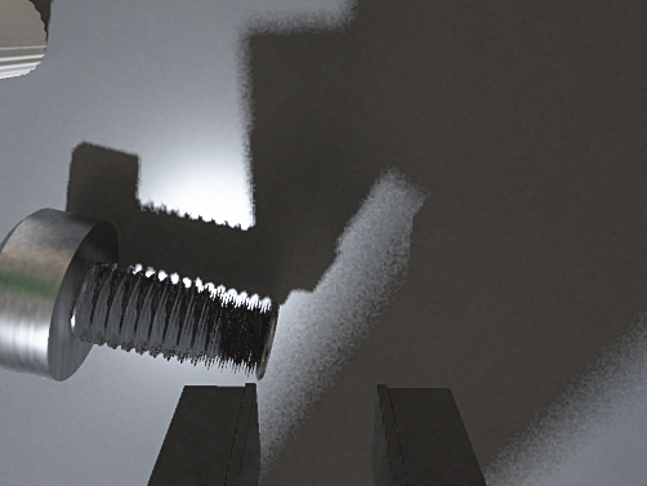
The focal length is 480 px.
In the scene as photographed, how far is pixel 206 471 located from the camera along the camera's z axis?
74 mm

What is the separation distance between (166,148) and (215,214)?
0.066 ft

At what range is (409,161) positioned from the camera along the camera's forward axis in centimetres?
11.8

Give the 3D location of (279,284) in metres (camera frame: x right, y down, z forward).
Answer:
(-0.012, 0.011, 0.131)

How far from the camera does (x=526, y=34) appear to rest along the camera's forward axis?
0.352 feet

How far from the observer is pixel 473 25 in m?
0.106

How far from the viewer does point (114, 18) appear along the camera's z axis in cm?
10.4

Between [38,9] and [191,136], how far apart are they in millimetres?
41

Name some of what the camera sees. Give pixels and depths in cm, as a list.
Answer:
- bolt (84, 301): 10.2 cm

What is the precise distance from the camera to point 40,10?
4.04 inches

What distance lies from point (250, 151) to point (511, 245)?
0.071 meters

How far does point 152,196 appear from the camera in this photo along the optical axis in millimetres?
120

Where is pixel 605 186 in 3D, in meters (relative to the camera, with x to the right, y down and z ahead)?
(0.069, -0.014, 0.122)

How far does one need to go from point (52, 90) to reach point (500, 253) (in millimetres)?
118

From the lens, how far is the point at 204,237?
4.92 inches
